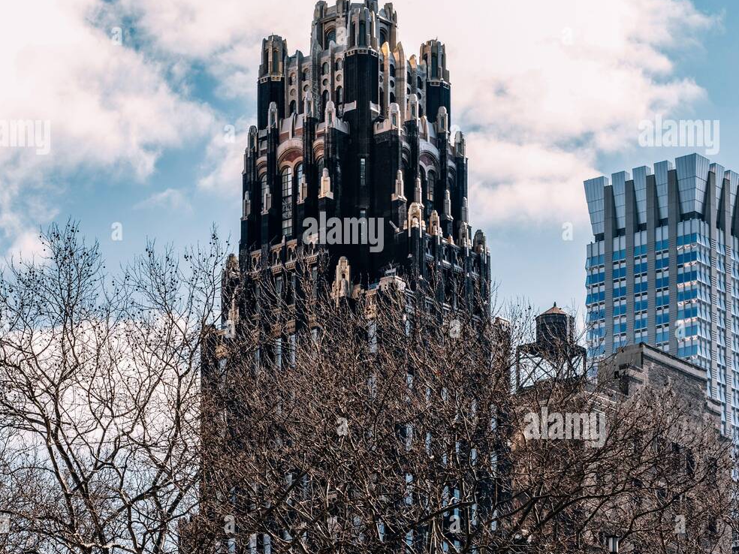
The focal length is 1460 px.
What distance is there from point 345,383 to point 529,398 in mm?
5410

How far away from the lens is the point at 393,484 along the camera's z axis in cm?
3987

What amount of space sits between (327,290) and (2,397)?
99.6 feet

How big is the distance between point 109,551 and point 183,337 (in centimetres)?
641

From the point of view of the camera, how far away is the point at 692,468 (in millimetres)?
50064

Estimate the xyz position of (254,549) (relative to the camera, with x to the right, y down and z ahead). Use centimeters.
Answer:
(-402, 953, 5091)

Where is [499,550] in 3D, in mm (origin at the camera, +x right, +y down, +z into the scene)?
(3178, 6679, 35702)

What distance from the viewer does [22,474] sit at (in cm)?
4775

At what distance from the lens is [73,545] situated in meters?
34.1

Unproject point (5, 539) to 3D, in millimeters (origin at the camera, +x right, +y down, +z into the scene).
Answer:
(-9056, 6534, 36200)

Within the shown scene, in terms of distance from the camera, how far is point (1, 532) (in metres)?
38.7

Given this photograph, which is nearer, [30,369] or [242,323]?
[30,369]

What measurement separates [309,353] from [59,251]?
34.3 ft

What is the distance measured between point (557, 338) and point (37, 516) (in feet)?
58.2

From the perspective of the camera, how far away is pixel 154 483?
35321mm

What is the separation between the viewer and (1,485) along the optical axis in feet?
126

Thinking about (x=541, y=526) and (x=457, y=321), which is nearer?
(x=541, y=526)

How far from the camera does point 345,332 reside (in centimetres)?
5385

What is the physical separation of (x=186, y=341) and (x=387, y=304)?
18.3 metres

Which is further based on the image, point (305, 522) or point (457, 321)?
point (457, 321)

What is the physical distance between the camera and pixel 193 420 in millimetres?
37949
